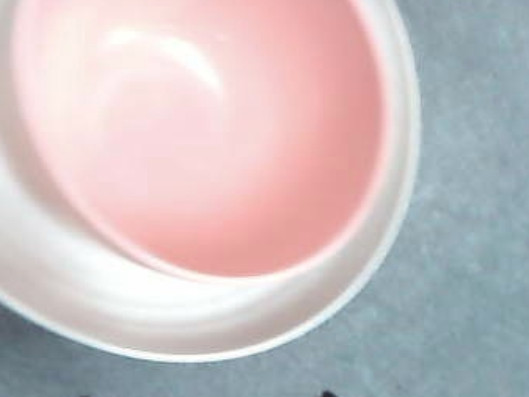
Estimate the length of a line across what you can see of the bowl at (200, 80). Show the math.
Physical size ≈ 13.6 cm
Opposite edges: (18, 97), (381, 71)
Size in the image = √((381 - 18)² + (97 - 71)²) = 364 px
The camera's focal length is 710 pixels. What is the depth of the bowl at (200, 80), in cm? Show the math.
Distance from the camera = focal length · physical size / size in the image = 710 · 13.6 / 364 = 26.5 cm
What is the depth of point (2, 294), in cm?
22.4
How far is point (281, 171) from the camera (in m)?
0.283
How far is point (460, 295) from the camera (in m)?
0.347
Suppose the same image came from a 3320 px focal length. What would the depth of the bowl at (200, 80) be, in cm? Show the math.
Distance from the camera = focal length · physical size / size in the image = 3320 · 13.6 / 364 = 124.0 cm
